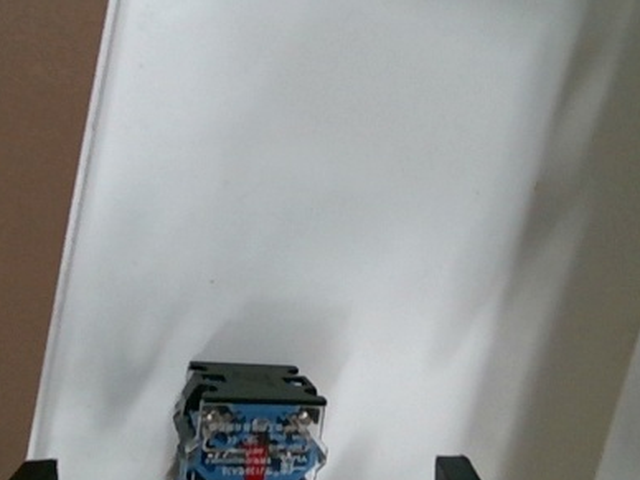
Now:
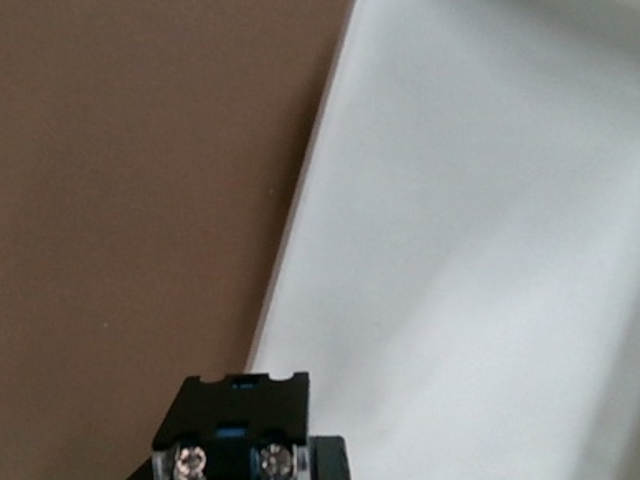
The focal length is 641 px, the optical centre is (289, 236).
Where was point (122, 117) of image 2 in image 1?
out of view
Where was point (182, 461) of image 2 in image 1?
moved
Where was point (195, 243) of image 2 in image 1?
[9, 202]
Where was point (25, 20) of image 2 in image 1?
out of view
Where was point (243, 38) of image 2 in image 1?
out of view
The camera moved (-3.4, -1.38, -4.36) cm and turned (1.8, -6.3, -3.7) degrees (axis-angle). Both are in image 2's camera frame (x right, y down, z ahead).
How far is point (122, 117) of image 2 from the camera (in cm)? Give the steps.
In image 1: out of view, so can't triangulate
Estimated depth ~ 27.5 cm
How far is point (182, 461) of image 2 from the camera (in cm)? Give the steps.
In image 1: it moved, so can't triangulate
Estimated depth ~ 11.5 cm
